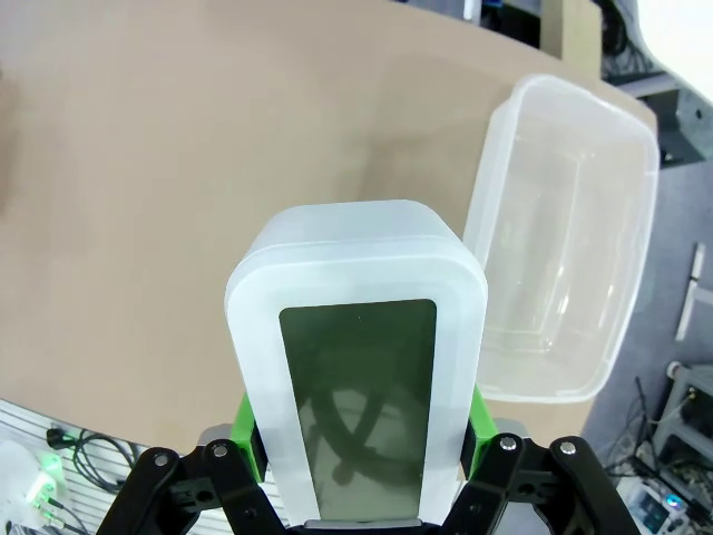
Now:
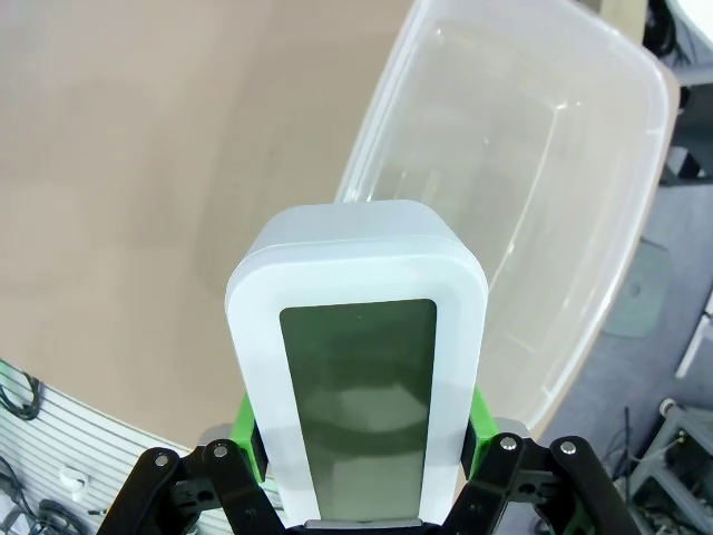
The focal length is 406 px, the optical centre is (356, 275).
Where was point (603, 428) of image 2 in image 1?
[618, 401]
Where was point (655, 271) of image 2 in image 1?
hidden
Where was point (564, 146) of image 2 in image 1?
[586, 186]
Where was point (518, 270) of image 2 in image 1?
[567, 280]
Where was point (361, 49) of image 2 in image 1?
[446, 137]
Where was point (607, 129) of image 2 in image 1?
[617, 172]
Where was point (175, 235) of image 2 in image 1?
hidden
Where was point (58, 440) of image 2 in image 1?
hidden
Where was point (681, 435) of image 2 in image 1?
[691, 391]
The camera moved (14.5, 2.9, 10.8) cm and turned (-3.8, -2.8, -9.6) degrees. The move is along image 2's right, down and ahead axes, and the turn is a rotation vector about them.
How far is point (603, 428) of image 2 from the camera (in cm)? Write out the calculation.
Same point in image 1: (618, 401)
Lens distortion: too large to triangulate
Depth: about 154.5 cm
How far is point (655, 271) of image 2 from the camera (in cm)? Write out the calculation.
Same point in image 1: hidden, so can't triangulate
Depth: about 89.6 cm
